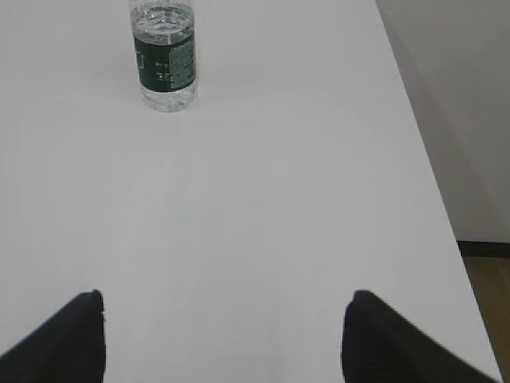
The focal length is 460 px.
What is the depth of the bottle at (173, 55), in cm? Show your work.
True span: about 5.7 cm
Opposite edges: (136, 57), (195, 54)
Apparent span = sqrt((195 - 136)^2 + (57 - 54)^2) = 59 px
Distance from the camera = focal length * true span / apparent span = 460 * 5.7 / 59 = 44.4 cm
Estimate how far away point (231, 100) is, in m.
0.509
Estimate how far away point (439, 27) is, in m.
0.739
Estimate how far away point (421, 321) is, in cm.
34.8
